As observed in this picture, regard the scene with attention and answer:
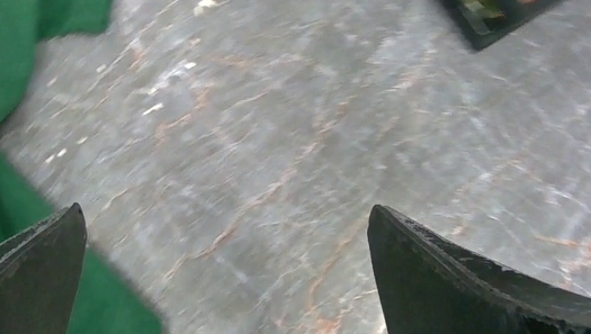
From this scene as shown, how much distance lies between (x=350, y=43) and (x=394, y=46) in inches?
1.00

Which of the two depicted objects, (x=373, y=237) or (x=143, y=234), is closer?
(x=373, y=237)

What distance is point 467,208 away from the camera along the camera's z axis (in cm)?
27.4

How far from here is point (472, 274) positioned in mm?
98

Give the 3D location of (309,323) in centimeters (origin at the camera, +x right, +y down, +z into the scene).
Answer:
(0.6, 8.0, 25.4)

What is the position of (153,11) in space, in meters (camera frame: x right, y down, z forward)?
(-0.087, -0.095, 0.287)

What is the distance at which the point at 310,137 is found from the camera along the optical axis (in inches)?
10.89

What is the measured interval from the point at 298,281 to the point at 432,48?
0.509ft

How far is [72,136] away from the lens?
266mm

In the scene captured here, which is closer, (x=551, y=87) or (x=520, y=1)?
(x=520, y=1)

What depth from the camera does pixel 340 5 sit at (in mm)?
297

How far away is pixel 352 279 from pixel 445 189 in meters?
0.071

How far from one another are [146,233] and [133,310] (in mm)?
43

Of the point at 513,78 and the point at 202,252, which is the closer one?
the point at 202,252

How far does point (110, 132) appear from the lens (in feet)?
0.880

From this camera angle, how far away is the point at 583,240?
0.904ft

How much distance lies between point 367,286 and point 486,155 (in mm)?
98

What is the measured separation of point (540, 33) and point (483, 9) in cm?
4.5

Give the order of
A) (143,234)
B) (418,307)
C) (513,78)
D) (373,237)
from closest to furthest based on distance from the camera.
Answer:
(418,307), (373,237), (143,234), (513,78)

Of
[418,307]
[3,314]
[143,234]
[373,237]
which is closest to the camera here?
[3,314]

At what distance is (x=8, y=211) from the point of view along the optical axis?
24.1 cm

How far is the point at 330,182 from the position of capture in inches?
10.70

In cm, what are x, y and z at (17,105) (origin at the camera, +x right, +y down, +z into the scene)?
(-16.4, -3.6, 26.7)
